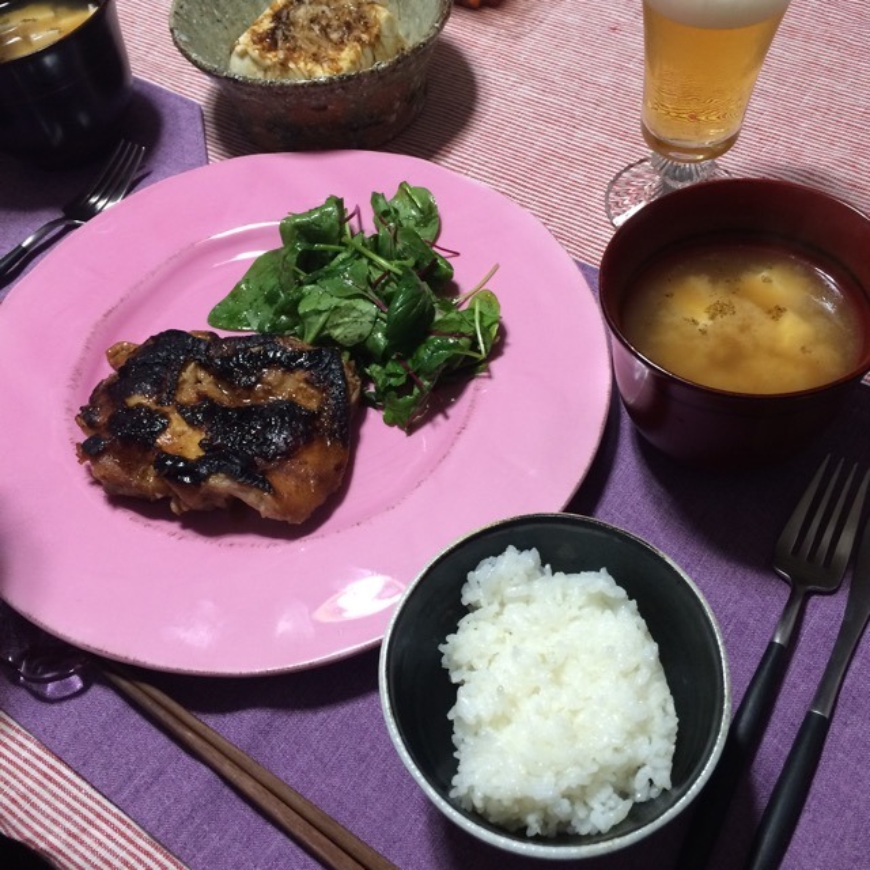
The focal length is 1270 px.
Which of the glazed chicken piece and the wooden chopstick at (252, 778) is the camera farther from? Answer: The glazed chicken piece.
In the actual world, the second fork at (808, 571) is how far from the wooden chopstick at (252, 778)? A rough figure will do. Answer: 23 centimeters.
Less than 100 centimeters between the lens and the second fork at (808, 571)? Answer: Yes.
